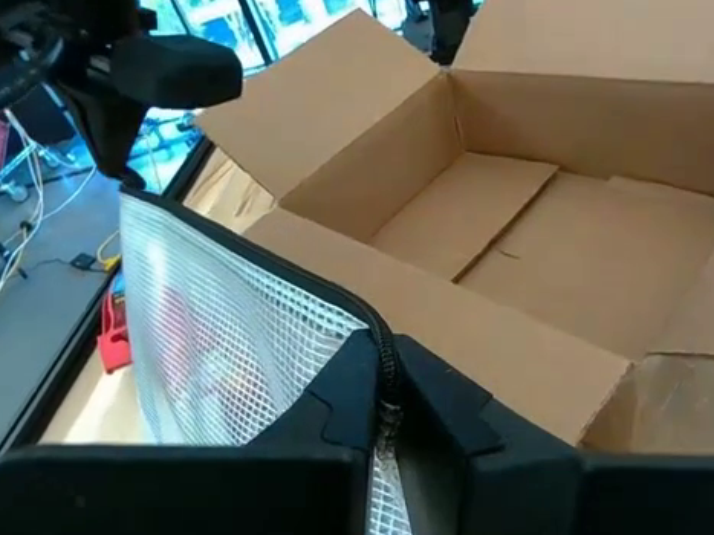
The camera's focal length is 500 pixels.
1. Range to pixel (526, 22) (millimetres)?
410
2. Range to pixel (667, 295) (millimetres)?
318
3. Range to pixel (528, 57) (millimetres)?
396
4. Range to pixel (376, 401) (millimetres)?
79
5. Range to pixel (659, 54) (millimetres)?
341
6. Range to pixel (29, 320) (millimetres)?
2100
